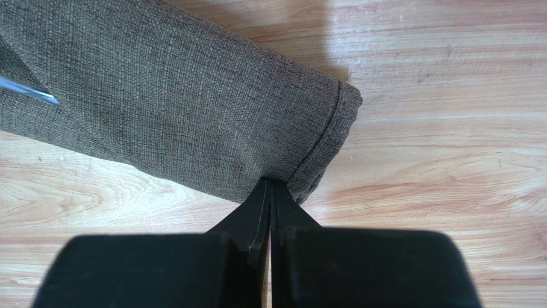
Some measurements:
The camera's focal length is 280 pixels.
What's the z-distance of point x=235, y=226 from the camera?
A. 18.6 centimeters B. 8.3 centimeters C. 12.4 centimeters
B. 8.3 centimeters
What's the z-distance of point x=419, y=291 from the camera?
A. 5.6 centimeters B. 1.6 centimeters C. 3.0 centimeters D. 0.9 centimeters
C. 3.0 centimeters
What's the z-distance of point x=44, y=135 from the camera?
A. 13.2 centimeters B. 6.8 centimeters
A. 13.2 centimeters
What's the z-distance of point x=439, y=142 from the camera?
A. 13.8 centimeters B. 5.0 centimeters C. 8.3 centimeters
A. 13.8 centimeters
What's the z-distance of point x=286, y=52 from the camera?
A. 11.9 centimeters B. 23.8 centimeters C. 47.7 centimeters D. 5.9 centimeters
A. 11.9 centimeters
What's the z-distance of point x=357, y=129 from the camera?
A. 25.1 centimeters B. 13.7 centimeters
B. 13.7 centimeters
